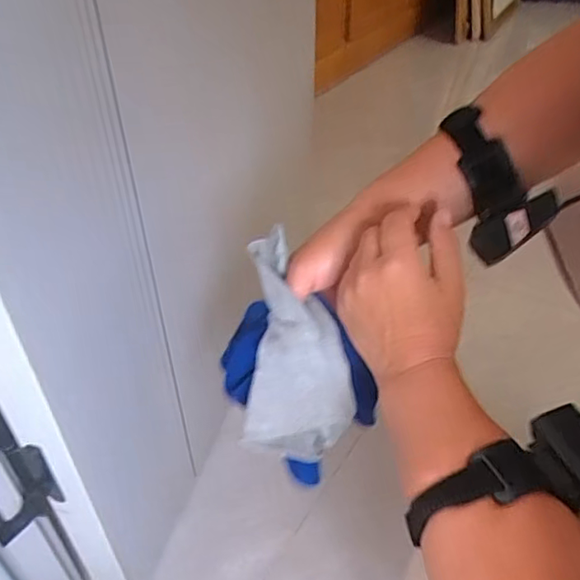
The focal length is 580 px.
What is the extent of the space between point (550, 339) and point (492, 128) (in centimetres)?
60.1

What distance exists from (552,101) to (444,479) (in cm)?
27.8

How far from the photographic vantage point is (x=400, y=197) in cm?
45.8

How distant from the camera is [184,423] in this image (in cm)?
73.3

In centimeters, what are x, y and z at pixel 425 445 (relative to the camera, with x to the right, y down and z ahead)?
(7.9, 9.1, 33.1)

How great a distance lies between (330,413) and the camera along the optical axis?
0.457 m

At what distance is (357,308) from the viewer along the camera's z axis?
1.351ft

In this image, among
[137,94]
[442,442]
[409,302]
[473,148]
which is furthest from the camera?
[137,94]

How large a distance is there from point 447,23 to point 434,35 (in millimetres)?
59

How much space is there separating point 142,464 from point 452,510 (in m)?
0.490

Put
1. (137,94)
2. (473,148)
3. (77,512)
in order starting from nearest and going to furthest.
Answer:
(473,148), (77,512), (137,94)

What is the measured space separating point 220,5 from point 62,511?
965 mm

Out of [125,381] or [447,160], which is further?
[125,381]

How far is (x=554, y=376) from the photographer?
914mm

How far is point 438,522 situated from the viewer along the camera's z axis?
302 millimetres

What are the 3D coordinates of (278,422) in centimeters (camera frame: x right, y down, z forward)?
(-0.9, 10.7, 45.6)

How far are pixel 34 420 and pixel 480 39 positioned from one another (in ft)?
6.849

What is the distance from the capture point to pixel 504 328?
945 mm

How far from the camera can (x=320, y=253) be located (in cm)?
46.3

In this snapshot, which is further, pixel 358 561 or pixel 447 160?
pixel 358 561

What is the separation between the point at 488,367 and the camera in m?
0.928

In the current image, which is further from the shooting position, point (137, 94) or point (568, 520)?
point (137, 94)

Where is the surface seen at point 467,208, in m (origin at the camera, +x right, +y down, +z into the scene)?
(0.140, -0.063, 0.464)
